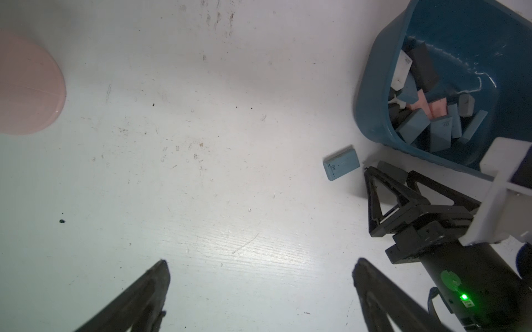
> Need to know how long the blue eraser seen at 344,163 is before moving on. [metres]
Estimated 0.047 metres.
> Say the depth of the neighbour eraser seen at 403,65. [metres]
0.225 metres.
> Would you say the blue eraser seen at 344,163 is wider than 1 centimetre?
yes
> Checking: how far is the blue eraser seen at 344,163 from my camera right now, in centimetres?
About 24.6 centimetres from the camera.
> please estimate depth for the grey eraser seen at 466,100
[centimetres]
24.6 centimetres, roughly.
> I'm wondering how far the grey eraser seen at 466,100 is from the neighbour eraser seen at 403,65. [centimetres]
Roughly 10.7 centimetres.
